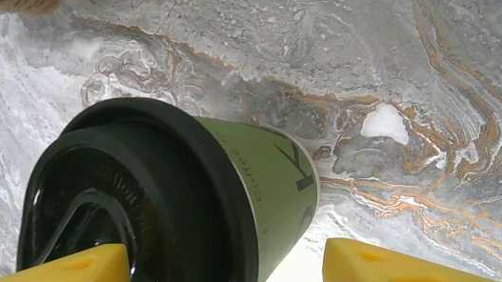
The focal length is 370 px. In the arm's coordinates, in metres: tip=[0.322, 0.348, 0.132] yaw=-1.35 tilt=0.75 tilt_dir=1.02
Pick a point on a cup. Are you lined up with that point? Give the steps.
Cup: pixel (208, 200)
Going straight down, the gripper lands at: (237, 252)
Gap right in the image: about -0.006 m
Gap up in the image: about 0.014 m
Image right, in the arm's axes = (cos(yaw), sin(yaw)) = (cos(-1.35), sin(-1.35)) = (0.219, -0.976)
Image up, in the arm's axes = (-sin(yaw), cos(yaw)) = (0.976, 0.219)
Move = gap right * image right + gap up * image up = -0.006 * (0.219, -0.976) + 0.014 * (0.976, 0.219) = (0.012, 0.009) m
Target = tip + move = (0.322, 0.348) + (0.012, 0.009) = (0.334, 0.357) m
Distance to move = sqrt(0.012^2 + 0.009^2) = 0.015 m
Lined up (within 0.02 m)? 0.015 < 0.02, so yes
